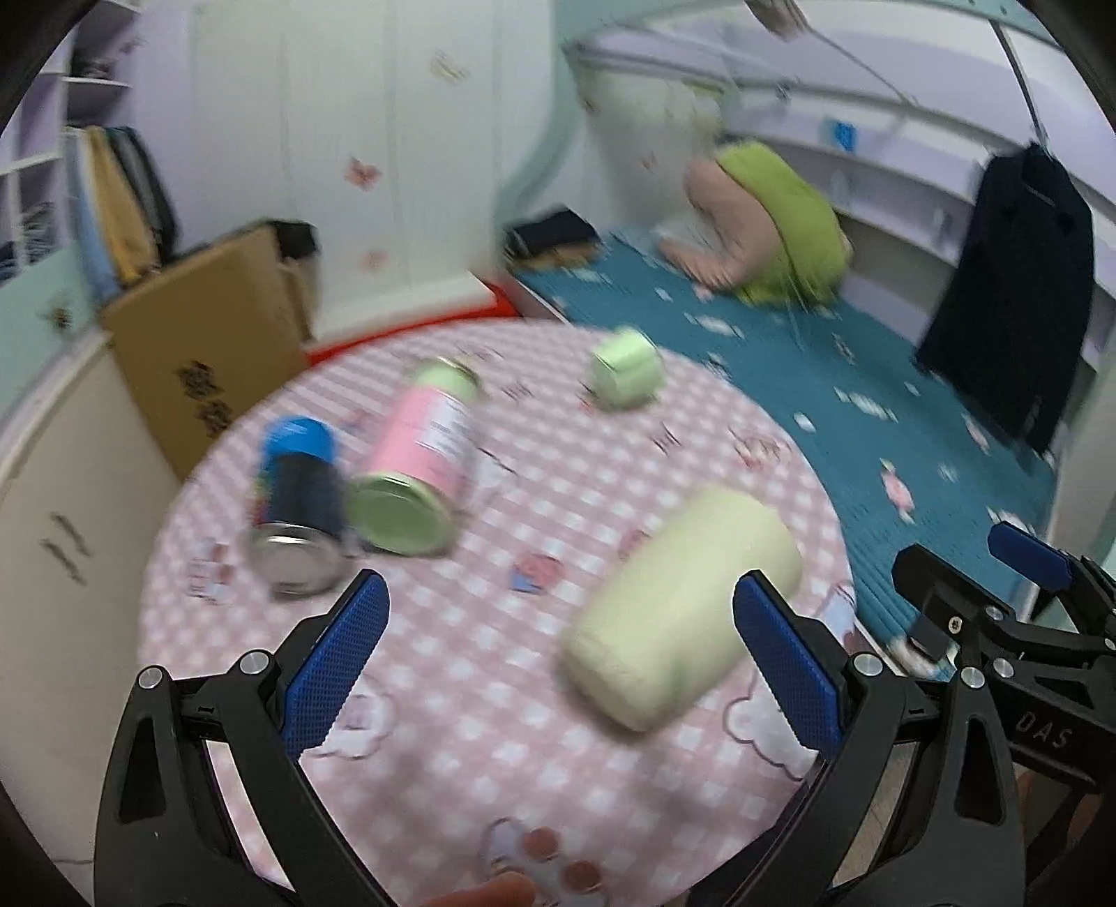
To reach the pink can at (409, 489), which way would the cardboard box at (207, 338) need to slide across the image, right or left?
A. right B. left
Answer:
A. right
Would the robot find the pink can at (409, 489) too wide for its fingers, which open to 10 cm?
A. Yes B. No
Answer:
B. No
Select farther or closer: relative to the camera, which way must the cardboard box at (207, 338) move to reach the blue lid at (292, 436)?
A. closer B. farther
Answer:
A. closer
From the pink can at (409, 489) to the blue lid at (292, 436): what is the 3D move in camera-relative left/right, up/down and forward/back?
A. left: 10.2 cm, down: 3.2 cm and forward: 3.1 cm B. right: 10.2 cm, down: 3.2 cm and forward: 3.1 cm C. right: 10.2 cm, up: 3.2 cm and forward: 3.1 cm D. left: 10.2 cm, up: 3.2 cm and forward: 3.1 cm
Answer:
D. left: 10.2 cm, up: 3.2 cm and forward: 3.1 cm
